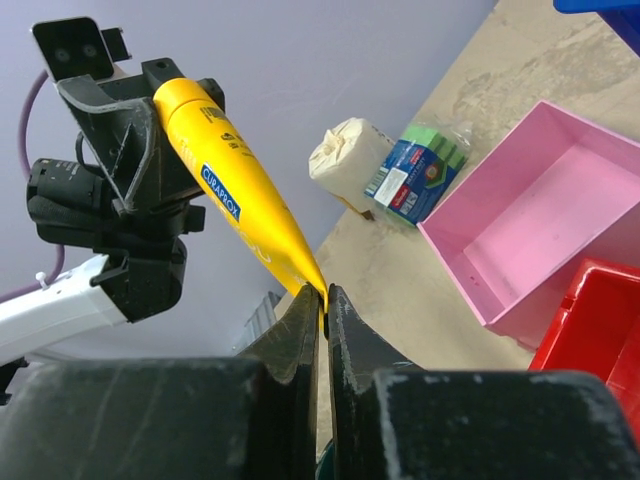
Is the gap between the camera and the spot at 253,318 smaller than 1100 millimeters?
Yes
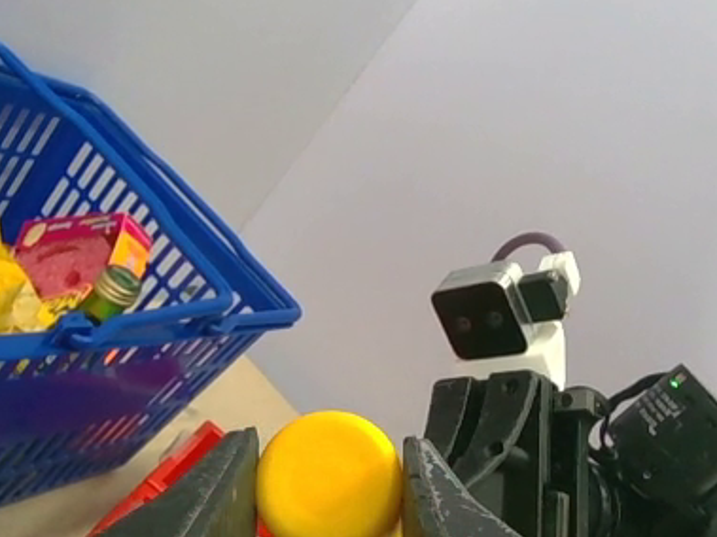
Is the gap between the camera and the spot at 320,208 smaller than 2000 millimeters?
Yes
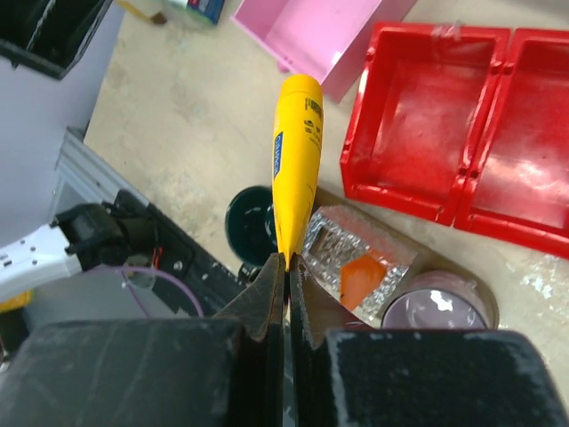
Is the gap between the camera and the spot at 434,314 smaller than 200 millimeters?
No
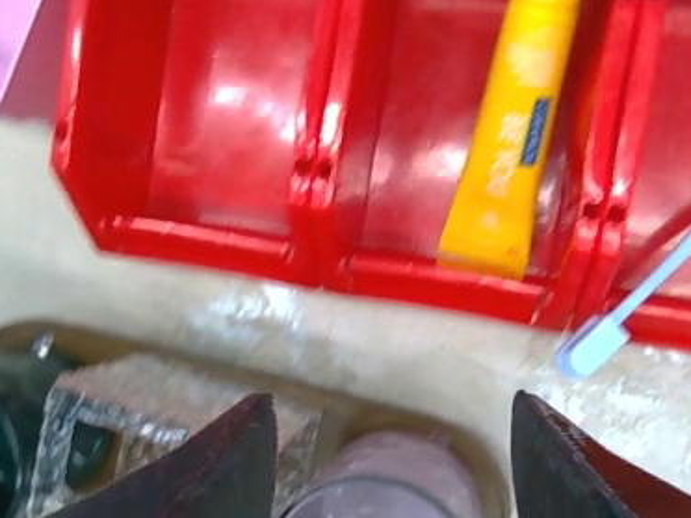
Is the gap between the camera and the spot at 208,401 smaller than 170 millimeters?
No
